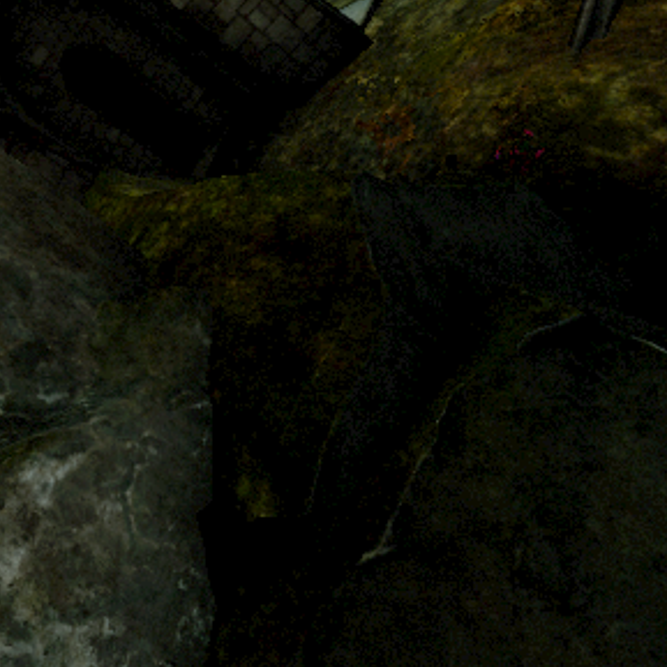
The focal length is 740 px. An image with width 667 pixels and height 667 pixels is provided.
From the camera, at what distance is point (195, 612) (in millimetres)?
3498

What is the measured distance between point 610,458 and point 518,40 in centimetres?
667

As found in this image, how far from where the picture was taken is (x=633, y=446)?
3.72 metres

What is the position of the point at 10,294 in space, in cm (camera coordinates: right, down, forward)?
(-160, -19, 345)

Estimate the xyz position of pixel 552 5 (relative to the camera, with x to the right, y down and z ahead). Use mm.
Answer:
(2596, -4015, 8990)

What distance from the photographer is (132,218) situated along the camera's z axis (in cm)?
544

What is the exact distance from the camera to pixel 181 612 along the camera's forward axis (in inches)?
136

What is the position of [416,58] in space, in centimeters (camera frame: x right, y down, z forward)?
(111, -383, 1005)

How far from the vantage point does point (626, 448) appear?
3.71m

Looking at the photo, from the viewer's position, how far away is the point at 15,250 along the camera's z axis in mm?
3616

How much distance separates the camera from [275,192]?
4459 mm

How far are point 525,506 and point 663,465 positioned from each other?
0.67 meters

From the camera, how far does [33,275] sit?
3.64 metres

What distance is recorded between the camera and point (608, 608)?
356cm

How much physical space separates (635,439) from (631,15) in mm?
6637
